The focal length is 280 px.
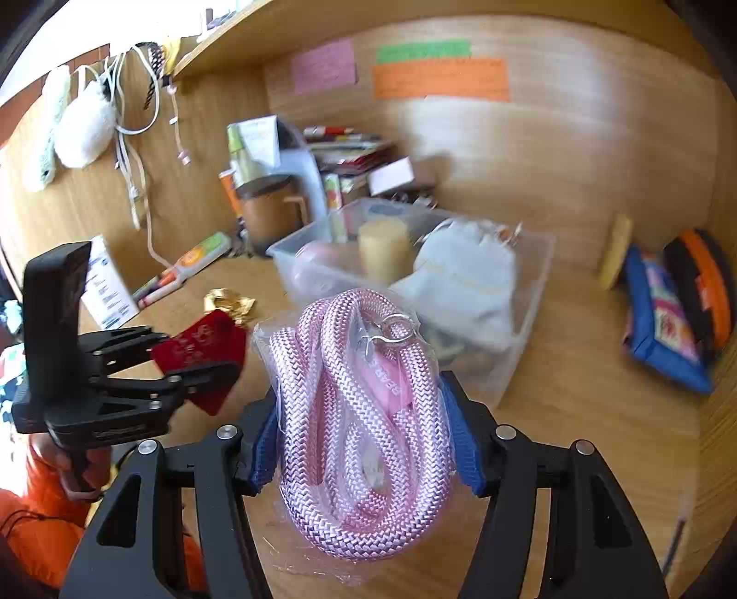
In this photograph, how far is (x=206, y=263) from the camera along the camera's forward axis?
0.436 meters

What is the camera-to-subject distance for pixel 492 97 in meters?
0.269

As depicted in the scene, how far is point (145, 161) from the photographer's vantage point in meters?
0.325

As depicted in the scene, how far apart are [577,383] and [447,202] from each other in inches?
12.59

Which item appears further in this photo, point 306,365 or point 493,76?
point 493,76

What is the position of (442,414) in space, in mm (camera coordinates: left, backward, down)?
(-28, -95, 39)

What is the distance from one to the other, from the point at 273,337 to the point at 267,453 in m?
0.049

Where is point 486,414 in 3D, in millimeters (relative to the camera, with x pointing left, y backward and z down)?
(-41, -84, 36)

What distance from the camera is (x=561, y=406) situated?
0.598 feet

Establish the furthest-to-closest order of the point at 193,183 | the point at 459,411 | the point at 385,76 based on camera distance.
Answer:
1. the point at 193,183
2. the point at 385,76
3. the point at 459,411

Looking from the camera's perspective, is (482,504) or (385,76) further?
(385,76)

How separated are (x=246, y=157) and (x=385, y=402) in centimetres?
45.3

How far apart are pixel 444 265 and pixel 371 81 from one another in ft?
1.153

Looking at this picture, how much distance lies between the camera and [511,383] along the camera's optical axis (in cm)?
21.1

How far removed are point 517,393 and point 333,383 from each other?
176 mm

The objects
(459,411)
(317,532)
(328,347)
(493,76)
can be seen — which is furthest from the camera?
(493,76)

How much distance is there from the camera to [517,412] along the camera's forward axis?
18.9 centimetres

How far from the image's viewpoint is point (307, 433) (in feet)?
0.283

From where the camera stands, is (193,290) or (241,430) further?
(193,290)

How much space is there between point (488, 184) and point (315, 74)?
358 mm

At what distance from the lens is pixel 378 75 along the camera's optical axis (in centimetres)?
33.1

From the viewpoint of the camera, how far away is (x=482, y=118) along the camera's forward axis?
29.7 centimetres

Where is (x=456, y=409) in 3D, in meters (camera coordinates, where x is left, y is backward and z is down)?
(-0.031, -0.089, 0.035)
